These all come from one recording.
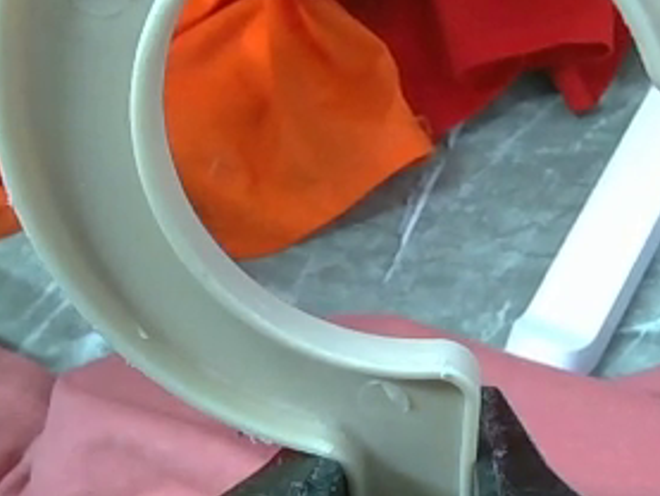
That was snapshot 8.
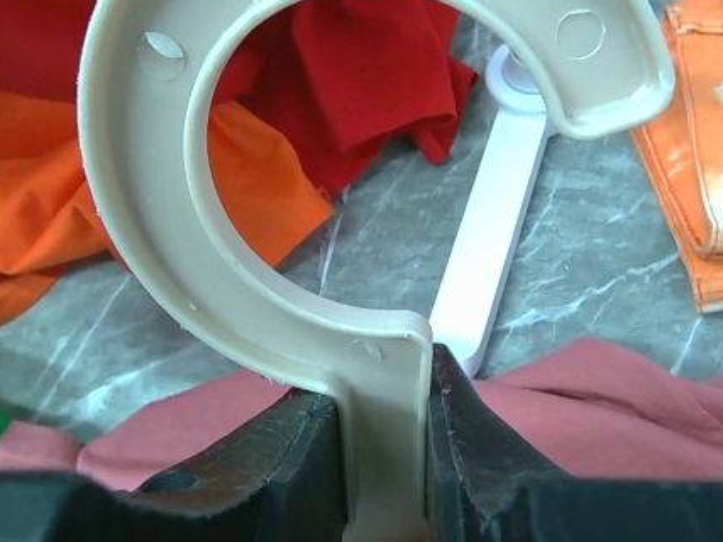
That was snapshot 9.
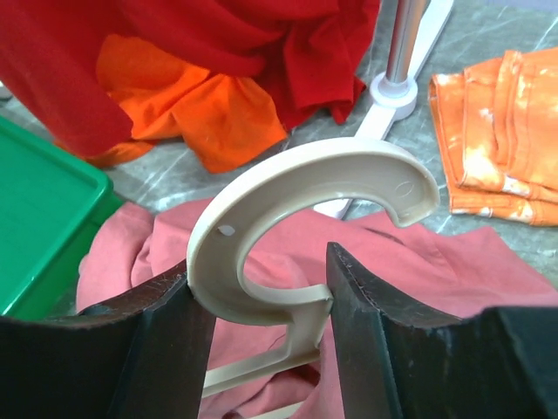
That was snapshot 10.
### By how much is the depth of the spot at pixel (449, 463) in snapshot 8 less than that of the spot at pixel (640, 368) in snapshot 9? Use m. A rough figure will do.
0.16 meters

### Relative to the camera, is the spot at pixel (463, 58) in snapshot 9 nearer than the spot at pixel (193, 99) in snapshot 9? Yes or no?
no

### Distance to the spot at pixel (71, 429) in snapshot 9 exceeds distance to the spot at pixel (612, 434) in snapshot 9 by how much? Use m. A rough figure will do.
approx. 0.11 meters

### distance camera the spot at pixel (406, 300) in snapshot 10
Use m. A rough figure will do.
approx. 0.08 meters

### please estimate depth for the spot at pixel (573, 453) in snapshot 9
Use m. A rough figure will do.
approx. 0.27 meters

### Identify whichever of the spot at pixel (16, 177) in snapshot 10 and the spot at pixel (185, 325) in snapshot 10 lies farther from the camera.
the spot at pixel (16, 177) in snapshot 10

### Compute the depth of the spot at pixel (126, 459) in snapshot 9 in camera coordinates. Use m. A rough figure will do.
approx. 0.27 meters

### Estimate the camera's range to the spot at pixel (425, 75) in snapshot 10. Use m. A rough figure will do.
approx. 0.44 meters

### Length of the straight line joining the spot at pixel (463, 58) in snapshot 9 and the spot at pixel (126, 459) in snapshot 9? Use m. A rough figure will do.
approx. 0.30 meters

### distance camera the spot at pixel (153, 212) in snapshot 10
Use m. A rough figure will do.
approx. 0.41 meters

